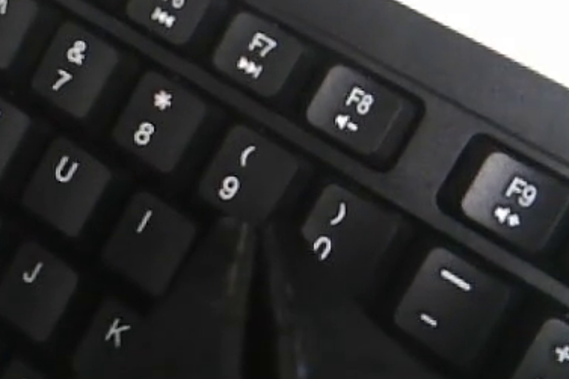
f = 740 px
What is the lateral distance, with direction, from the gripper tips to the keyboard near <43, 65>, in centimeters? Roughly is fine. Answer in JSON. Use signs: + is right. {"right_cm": -4}
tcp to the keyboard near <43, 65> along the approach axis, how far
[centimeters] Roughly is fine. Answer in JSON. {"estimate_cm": 3}
